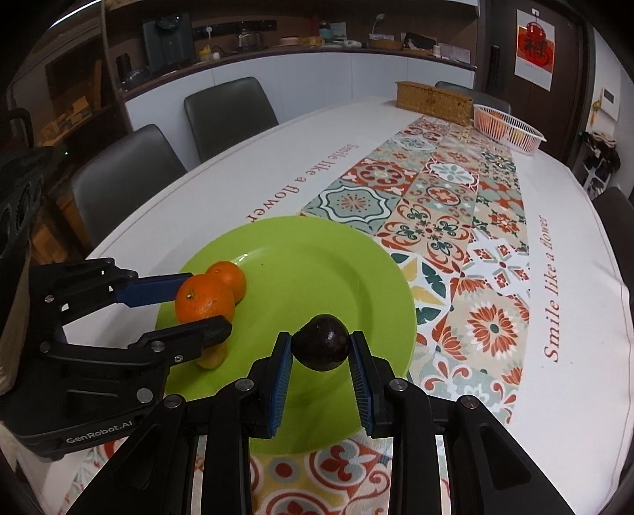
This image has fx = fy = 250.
Suppose a fan blew on the wooden box at pixel (450, 106) from the side that faces away from the centre of the picture. Which way would it get pushed, left or right? Left.
Would the claim that the wooden box at pixel (450, 106) is larger than the dark purple fruit at pixel (320, 346) be incorrect for the real objects? No.
Centered and lined up on top of the wooden box at pixel (450, 106), would the dark purple fruit at pixel (320, 346) extend past both ends of it? No.
If we cropped this photo down to only its right half, would the wooden box at pixel (450, 106) still be in it? Yes.
When the white basket at pixel (503, 127) is dragged toward the photo's centre, which side of it trails, left or right? Right.
